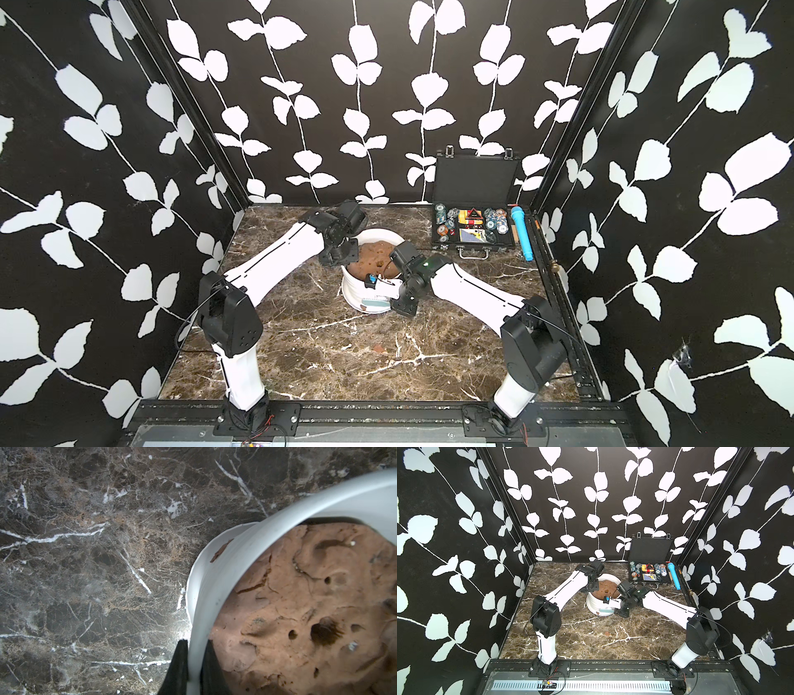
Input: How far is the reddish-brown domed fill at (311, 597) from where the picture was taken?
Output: approx. 97 mm
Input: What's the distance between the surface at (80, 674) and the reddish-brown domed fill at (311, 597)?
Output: approx. 390 mm
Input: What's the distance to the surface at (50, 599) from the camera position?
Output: approx. 258 mm
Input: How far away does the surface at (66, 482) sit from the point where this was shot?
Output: approx. 238 mm
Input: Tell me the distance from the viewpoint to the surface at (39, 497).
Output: approx. 243 mm
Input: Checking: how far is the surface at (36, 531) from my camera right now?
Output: approx. 248 mm
